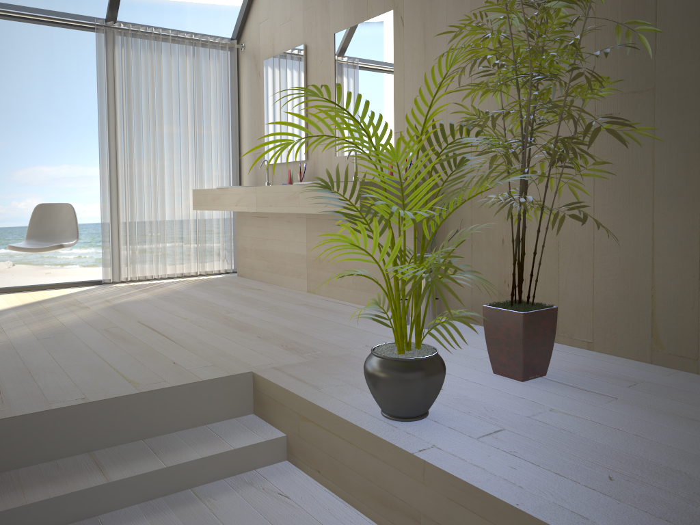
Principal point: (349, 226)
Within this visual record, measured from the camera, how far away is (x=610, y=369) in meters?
2.39

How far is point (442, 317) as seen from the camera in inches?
74.2

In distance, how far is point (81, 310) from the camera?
381 centimetres

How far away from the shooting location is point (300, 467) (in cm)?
212

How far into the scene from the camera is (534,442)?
169 centimetres

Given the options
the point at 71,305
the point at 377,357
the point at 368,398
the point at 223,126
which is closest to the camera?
the point at 377,357

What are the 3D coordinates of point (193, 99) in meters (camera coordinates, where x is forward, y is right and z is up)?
(5.19, -1.34, 1.09)

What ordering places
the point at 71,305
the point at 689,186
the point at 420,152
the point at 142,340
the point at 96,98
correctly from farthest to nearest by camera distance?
the point at 96,98 > the point at 71,305 > the point at 420,152 > the point at 142,340 > the point at 689,186

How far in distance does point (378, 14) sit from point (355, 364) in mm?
2347

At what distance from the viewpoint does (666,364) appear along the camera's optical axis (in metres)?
2.42

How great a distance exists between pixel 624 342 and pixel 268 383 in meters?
1.50

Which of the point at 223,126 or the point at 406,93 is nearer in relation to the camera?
the point at 406,93

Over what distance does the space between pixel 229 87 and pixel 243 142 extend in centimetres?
50

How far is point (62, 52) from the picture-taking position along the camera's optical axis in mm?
13869

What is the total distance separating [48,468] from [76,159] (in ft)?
44.2

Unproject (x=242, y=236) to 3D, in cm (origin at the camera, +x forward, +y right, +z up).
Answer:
(529, -94, -9)

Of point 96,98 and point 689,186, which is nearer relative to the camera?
point 689,186

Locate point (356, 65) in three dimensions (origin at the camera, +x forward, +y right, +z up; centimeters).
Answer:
(406, 4, 108)

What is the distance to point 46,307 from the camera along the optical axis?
3.90 meters

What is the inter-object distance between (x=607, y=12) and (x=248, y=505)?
2371mm

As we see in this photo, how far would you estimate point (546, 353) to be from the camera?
2293 millimetres

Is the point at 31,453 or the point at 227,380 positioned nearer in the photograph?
the point at 31,453

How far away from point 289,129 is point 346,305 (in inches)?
63.6
